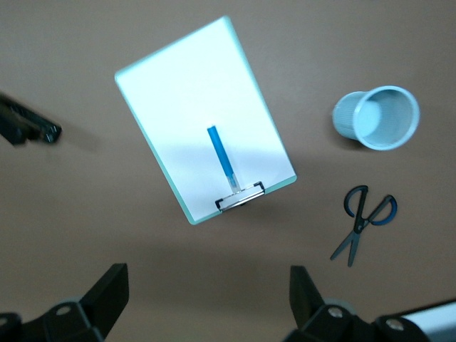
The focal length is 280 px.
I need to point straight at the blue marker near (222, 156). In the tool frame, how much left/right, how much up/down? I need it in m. The in-plane displacement from the gripper axis to the blue marker near (222, 156) amounts to 0.001 m right and 0.050 m up.
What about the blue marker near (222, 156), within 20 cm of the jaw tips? nope
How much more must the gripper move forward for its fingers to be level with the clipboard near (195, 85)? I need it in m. Ignoring sideways offset, the clipboard near (195, 85) is ahead of the fingertips along the gripper's pointing direction by 0.342 m.
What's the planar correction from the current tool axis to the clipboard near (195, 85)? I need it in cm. The sideways and vertical offset from the gripper's axis to the clipboard near (195, 85) is 4.6 cm left and 17.3 cm up.
